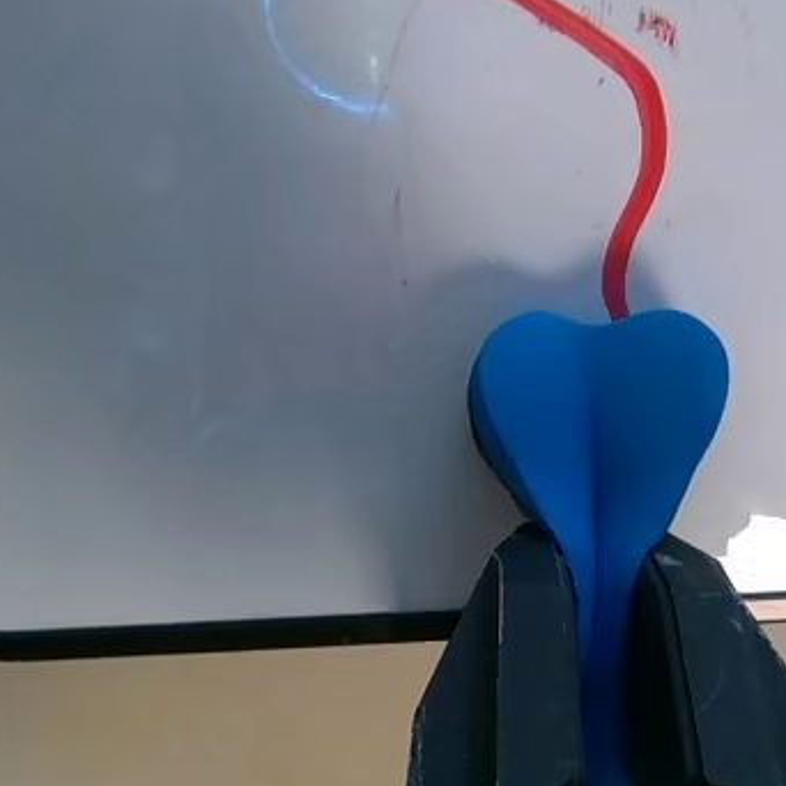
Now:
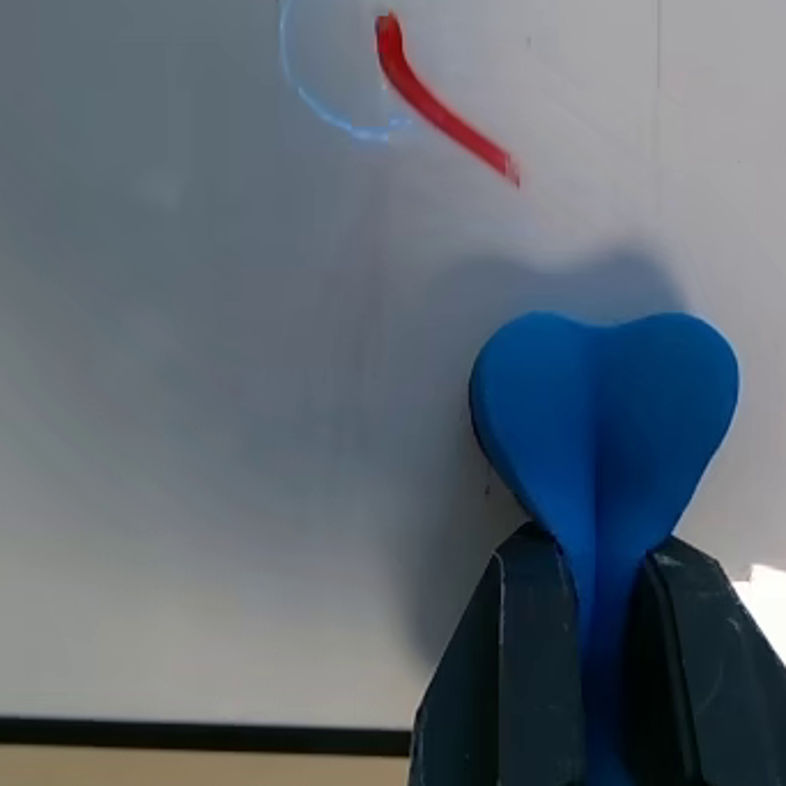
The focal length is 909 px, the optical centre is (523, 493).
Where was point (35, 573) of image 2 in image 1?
[94, 472]
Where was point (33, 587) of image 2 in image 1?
[92, 487]
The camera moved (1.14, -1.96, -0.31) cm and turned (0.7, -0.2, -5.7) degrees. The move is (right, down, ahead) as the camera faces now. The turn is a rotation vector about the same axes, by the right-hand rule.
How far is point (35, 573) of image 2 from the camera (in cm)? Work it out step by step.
Same point in image 1: (94, 472)
Lens distortion: small
Without the rotation = (94, 472) rotated by (-0.7, 0.2, 5.7) degrees = (102, 441)
Disparity in y = 441 - 573 = -132 px
Pixels from centre = 441 - 493 = -52 px
Depth = (focal length · move down - pixels from centre · move ahead) / disparity = (909 · (-1.96) - (-52) · (-0.31)) / (-132) = (-1781.64 - 16.12) / (-132) = -1797.76 / (-132) = 13.6 cm
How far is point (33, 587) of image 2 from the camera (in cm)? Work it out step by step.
Same point in image 1: (92, 487)
Lens distortion: small
Without the rotation = (92, 487) rotated by (-0.7, 0.2, 5.7) degrees = (98, 456)
Disparity in y = 456 - 587 = -131 px
Pixels from centre = 456 - 493 = -37 px
Depth = (focal length · move down - pixels from centre · move ahead) / disparity = (909 · (-1.96) - (-37) · (-0.31)) / (-131) = (-1781.64 - 11.47) / (-131) = -1793.11 / (-131) = 13.7 cm
